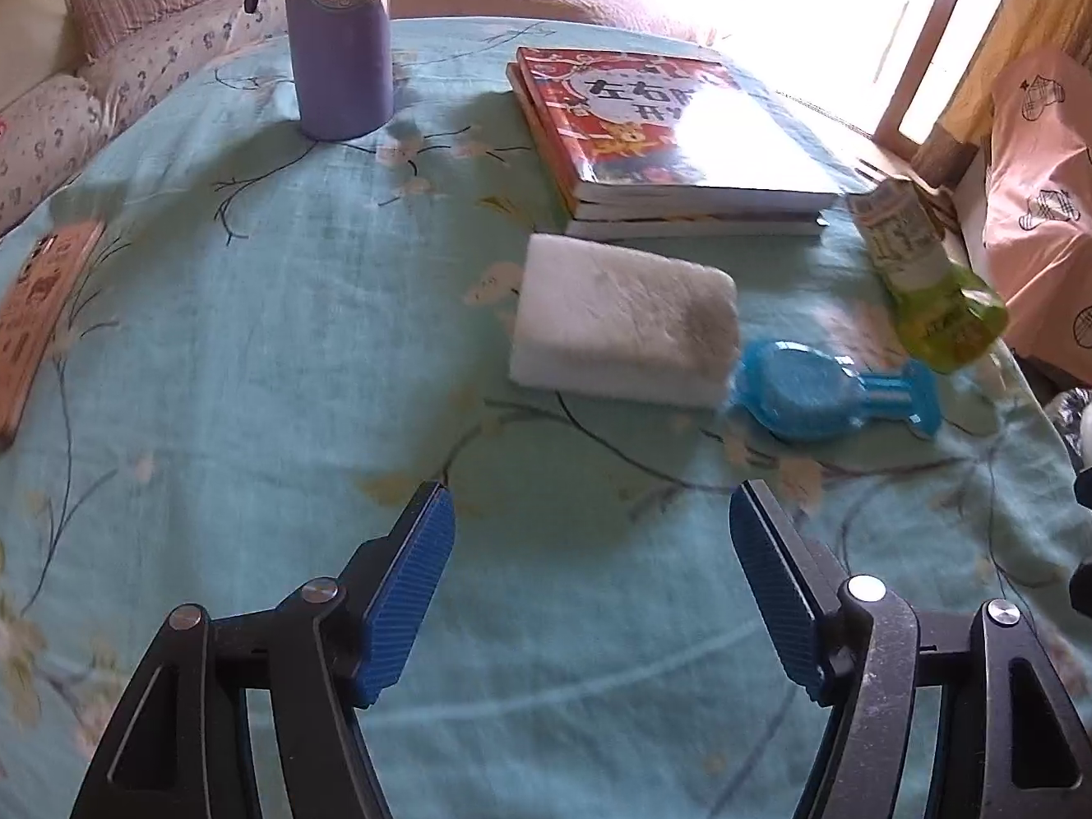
Does nudging the purple tumbler toward the left edge of the picture mean closing in on the dirty white sponge sideways?

no

Suppose a light puff of air blows the purple tumbler slightly toward the camera's right. Do the purple tumbler and the dirty white sponge end up closer together or further apart?

closer together

